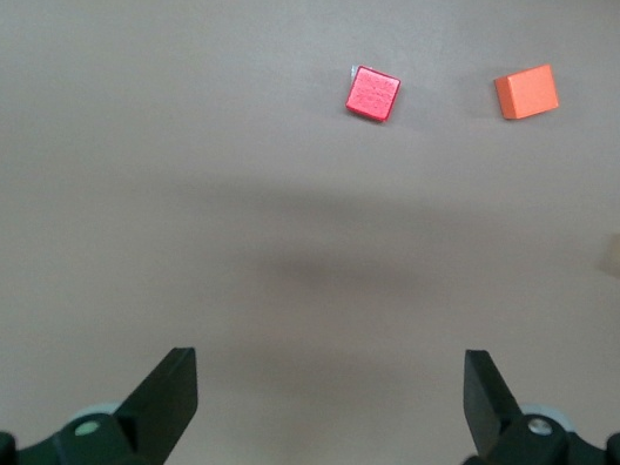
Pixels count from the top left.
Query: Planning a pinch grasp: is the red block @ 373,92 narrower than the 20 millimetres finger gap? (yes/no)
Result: no
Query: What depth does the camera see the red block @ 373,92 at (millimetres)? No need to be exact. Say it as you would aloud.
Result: five hundred seven millimetres
